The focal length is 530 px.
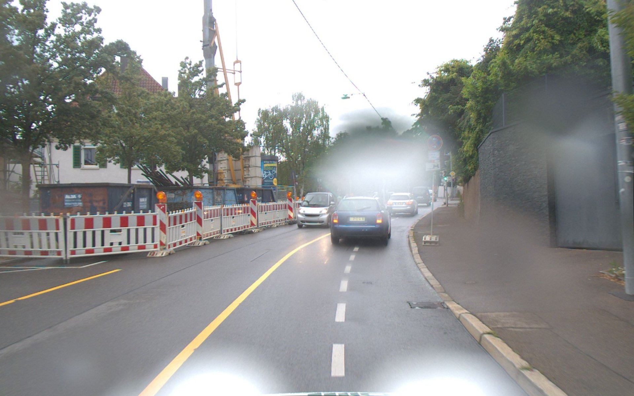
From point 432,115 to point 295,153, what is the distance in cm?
3208

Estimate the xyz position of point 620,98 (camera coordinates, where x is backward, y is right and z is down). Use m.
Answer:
(-6.03, 3.38, -1.04)

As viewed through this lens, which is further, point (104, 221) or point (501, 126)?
point (501, 126)

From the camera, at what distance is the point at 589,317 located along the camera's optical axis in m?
6.04

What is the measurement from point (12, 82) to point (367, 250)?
992 cm

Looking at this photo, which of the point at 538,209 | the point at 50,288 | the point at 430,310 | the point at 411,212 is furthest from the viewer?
the point at 411,212

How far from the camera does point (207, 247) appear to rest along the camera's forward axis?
16.0 metres

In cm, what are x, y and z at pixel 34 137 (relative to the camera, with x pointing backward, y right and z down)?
(-1553, -838, -159)

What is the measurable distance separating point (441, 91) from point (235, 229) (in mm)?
11575

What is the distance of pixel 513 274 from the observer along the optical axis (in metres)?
9.23

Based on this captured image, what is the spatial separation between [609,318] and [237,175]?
93.9 ft

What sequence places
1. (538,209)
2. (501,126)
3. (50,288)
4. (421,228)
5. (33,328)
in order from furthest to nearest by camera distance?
(421,228) > (501,126) > (538,209) > (50,288) > (33,328)

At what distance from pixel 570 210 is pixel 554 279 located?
5.00 meters

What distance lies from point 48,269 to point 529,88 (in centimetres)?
1486

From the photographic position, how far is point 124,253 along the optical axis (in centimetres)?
1285

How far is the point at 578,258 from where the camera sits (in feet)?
33.6

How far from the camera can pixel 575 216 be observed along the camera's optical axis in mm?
12431

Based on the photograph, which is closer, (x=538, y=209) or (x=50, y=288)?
(x=50, y=288)

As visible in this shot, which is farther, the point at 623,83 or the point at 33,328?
the point at 623,83

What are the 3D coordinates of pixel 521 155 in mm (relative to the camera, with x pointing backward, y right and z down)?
(-14163, 5294, -990)

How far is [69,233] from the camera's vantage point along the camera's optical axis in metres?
12.0

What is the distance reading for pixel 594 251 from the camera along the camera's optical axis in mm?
11091

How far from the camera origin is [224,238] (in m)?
18.3
